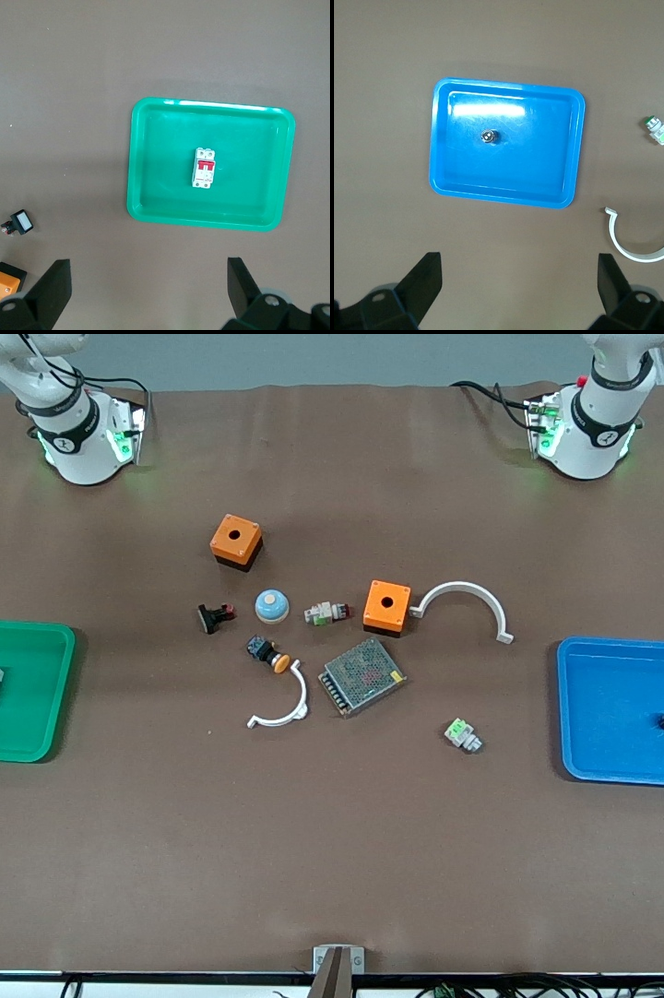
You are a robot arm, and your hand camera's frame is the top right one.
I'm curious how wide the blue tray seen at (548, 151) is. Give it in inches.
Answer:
About 13.1 inches, judging by the image.
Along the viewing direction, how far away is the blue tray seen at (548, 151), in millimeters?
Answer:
The blue tray seen at (548, 151) sits about 610 millimeters away.
